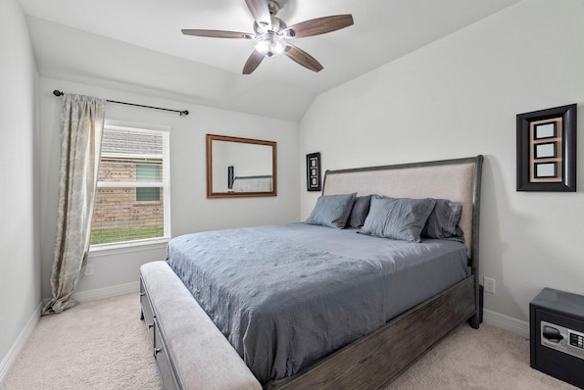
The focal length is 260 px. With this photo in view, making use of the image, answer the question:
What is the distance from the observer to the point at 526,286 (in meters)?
2.15

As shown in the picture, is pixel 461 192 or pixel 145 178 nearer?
pixel 461 192

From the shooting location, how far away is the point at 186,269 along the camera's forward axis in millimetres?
1925

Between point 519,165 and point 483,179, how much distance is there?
30 centimetres

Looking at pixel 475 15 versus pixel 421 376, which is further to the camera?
pixel 475 15

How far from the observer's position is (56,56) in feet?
8.42

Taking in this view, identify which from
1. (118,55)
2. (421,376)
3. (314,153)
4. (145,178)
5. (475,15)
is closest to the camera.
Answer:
(421,376)

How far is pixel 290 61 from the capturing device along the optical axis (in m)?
3.11

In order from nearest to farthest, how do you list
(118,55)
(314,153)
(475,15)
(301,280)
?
1. (301,280)
2. (475,15)
3. (118,55)
4. (314,153)

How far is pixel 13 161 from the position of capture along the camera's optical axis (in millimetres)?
1929

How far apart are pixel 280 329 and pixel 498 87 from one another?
2726 mm

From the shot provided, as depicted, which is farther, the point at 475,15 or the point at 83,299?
the point at 83,299

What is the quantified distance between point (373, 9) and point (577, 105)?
5.67 feet

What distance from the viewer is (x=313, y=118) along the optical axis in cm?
437

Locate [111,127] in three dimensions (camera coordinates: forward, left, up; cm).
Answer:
(309, 218, 81)

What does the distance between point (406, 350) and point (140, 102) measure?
3.75 m

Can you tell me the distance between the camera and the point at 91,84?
292cm

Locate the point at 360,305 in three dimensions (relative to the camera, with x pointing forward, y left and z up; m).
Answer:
(1.37, -0.37, -0.59)

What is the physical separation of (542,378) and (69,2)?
4447mm

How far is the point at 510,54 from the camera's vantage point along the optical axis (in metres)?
2.21

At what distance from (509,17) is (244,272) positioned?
119 inches

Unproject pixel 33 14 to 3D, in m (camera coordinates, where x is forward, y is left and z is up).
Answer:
(2.23, 2.25, 1.57)

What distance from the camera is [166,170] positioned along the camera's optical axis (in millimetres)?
3462
